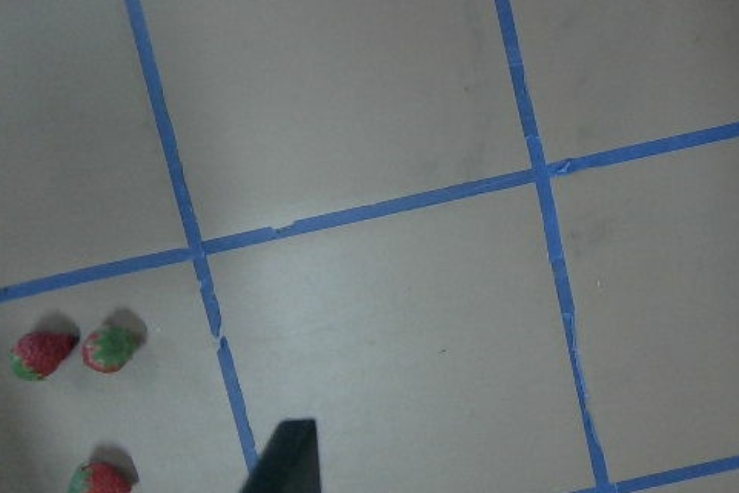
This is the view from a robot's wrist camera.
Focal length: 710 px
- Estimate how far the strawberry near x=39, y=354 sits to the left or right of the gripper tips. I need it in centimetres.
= left: 30.8
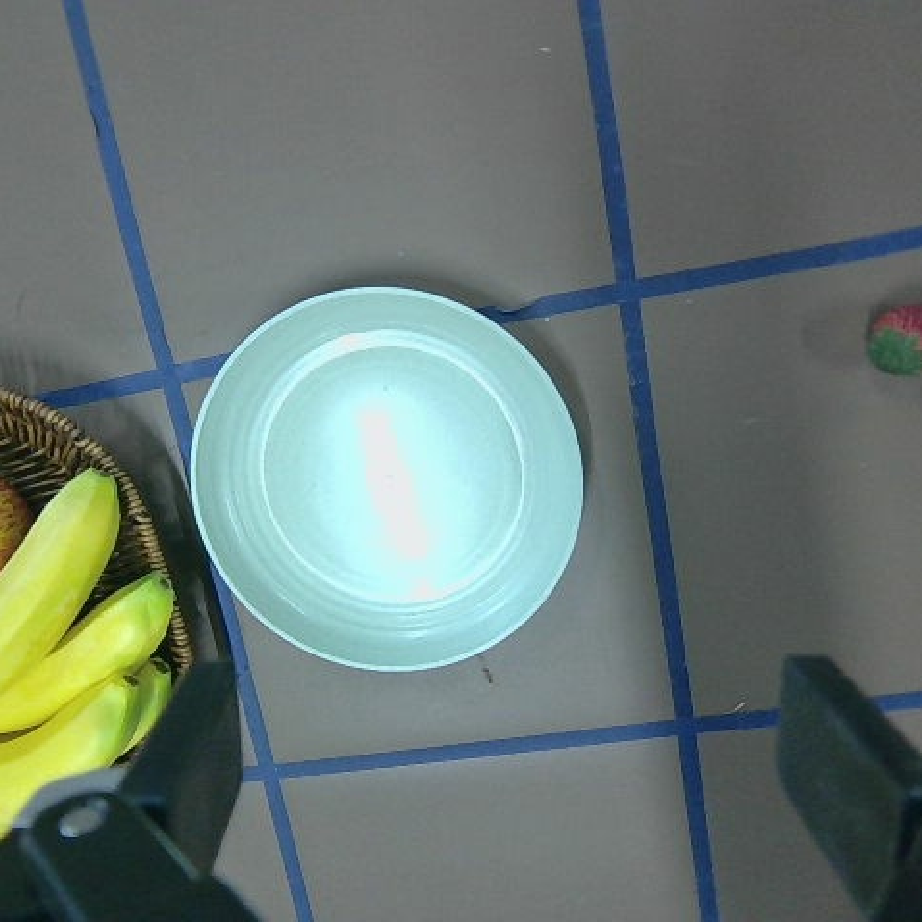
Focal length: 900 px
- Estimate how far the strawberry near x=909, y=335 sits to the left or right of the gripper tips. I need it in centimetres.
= right: 18.9
